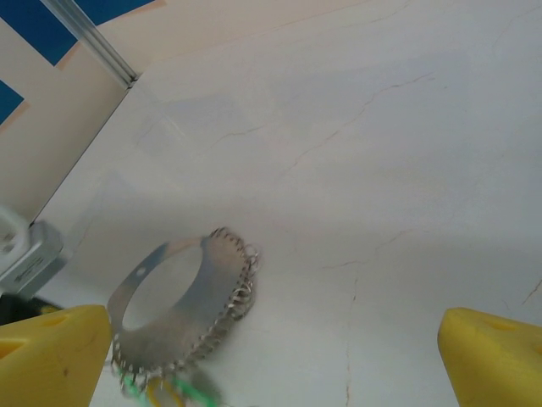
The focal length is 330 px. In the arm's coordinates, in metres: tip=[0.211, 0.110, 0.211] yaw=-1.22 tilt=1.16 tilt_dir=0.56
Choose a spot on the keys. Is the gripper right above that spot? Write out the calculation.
Keys: at (169, 392)
Where the gripper would land: (391, 403)
Gap right in the image ≈ -0.193 m
Gap up in the image ≈ 0.015 m
Image right, in the arm's axes = (cos(yaw), sin(yaw)) = (cos(-1.22), sin(-1.22)) = (0.344, -0.939)
Image up, in the arm's axes = (-sin(yaw), cos(yaw)) = (0.939, 0.344)
Move = gap right · image right + gap up · image up = -0.193 · (0.344, -0.939) + 0.015 · (0.939, 0.344) = (-0.052, 0.186) m
New position = tip + move = (0.211, 0.110) + (-0.052, 0.186) = (0.159, 0.296) m
Length of the move = √((-0.052)² + 0.186²) = 0.193 m
Lined up (within 0.02 m)? 0.193 ≥ 0.02, so no
